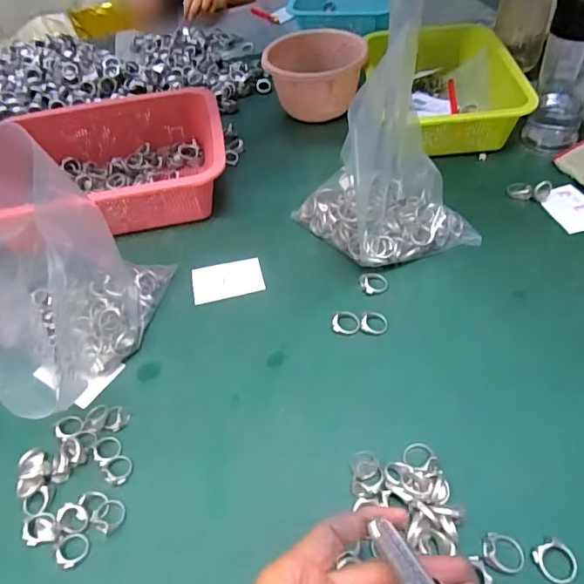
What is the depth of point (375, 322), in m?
0.483
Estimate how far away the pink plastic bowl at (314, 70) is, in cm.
74.8
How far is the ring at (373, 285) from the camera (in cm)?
52.3
